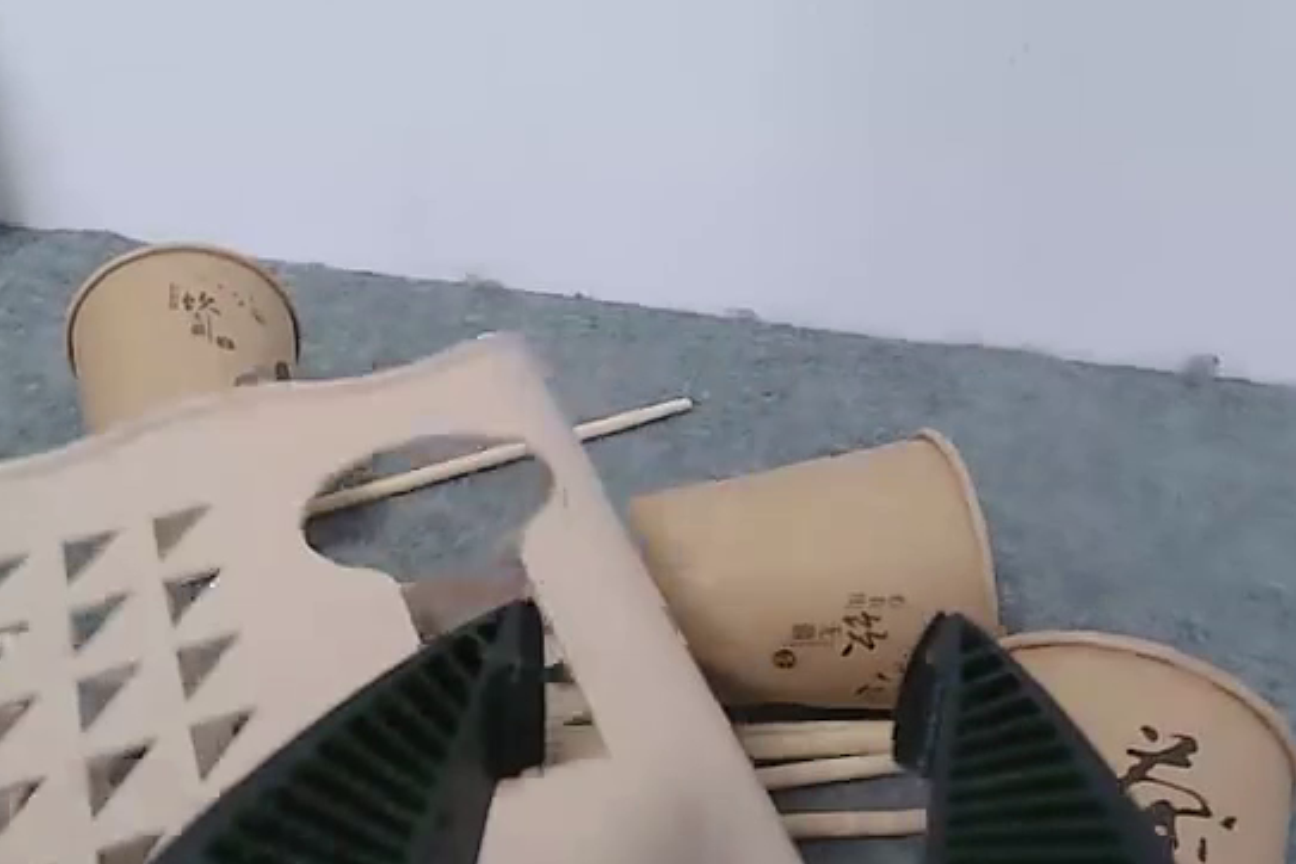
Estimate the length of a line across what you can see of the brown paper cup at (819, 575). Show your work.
Actual size: about 6.3 cm
Edges: (794, 466), (849, 706)
Size in the image = sqrt((849 - 794)^2 + (706 - 466)^2) = 246 px
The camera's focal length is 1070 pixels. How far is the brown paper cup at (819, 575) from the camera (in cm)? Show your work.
Depth = focal length * actual size / size in the image = 1070 * 6.3 / 246 = 27.4 cm
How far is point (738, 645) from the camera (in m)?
0.27
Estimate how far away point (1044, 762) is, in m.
0.10
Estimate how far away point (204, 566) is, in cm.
20.8
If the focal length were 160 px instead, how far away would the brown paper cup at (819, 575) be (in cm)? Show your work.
Depth = focal length * actual size / size in the image = 160 * 6.3 / 246 = 4.1 cm
